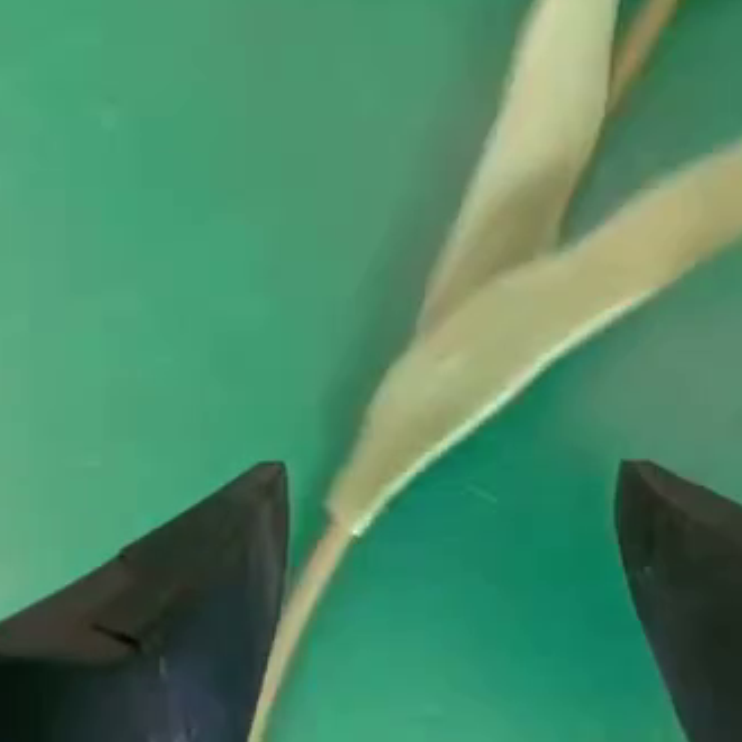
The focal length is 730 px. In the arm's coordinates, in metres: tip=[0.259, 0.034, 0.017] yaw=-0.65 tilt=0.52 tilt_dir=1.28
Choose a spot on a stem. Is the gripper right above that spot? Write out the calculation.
Stem: at (336, 538)
Where the gripper would land: (469, 492)
Gap right in the picture ≈ -0.024 m
Gap up in the picture ≈ -0.008 m
Picture right, in the arm's axes = (cos(yaw), sin(yaw)) = (cos(-0.65), sin(-0.65)) = (0.796, -0.605)
Picture up, in the arm's axes = (-sin(yaw), cos(yaw)) = (0.605, 0.796)
Move = gap right * picture right + gap up * picture up = -0.024 * (0.796, -0.605) + (-0.008) * (0.605, 0.796) = (-0.024, 0.008) m
New position = tip + move = (0.259, 0.034) + (-0.024, 0.008) = (0.235, 0.042) m
Length of the move = sqrt((-0.024)^2 + 0.008^2) = 0.025 m
Lined up (within 0.02 m)? 0.025 >= 0.02, so no
